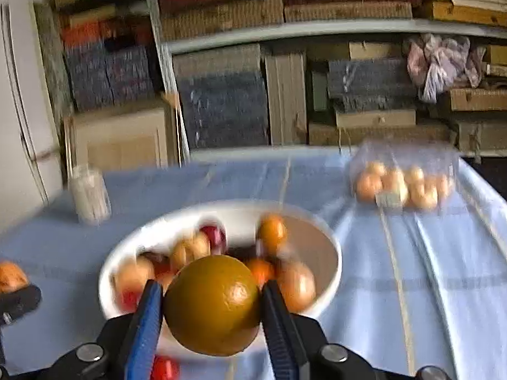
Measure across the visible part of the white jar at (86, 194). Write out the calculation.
Actual span ≈ 6.2 cm
Edges: (72, 198), (106, 189)
Span in the image = √((106 − 72)² + (198 − 189)²) = 35 px
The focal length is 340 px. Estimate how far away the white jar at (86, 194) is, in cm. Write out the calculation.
Distance = focal length × actual span ÷ span in the image = 340 × 6.2 ÷ 35 = 60.2 cm
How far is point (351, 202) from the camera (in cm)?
47.6
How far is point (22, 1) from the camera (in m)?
1.309
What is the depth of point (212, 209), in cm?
45.9
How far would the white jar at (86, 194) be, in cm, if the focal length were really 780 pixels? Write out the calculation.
Distance = focal length × actual span ÷ span in the image = 780 × 6.2 ÷ 35 = 138.2 cm
